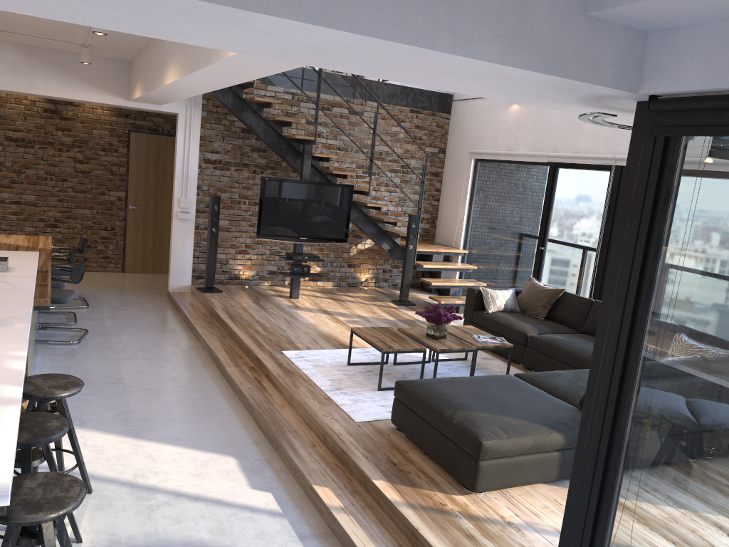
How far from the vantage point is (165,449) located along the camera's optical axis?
413cm

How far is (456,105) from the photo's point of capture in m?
9.32

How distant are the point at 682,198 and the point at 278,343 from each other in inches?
179

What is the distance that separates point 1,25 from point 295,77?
2.97 m

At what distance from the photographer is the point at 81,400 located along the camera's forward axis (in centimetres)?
475

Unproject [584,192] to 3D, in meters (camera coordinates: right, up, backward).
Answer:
(2.50, 1.03, -7.16)

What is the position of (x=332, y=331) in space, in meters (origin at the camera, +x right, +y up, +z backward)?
(-0.34, -0.51, -6.72)

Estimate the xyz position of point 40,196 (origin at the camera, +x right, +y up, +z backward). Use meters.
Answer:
(-4.55, 1.22, -8.88)

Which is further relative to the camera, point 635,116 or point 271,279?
point 271,279

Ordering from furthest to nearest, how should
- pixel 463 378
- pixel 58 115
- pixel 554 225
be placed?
pixel 58 115 > pixel 554 225 > pixel 463 378

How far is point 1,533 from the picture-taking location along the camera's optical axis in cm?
309

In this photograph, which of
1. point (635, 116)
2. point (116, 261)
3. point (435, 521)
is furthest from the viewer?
point (116, 261)

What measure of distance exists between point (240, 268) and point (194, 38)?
269 inches

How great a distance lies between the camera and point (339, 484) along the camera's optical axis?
3.71 metres

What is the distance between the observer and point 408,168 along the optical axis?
824 centimetres

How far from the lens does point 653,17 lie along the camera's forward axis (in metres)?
1.77

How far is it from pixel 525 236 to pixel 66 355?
17.8 ft

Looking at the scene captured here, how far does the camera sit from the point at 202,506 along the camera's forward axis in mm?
3518

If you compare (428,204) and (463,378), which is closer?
(463,378)

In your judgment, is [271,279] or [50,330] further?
[271,279]

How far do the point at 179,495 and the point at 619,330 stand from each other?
262 cm

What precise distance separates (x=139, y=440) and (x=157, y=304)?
12.8ft

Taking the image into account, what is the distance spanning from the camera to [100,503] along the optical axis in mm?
3437
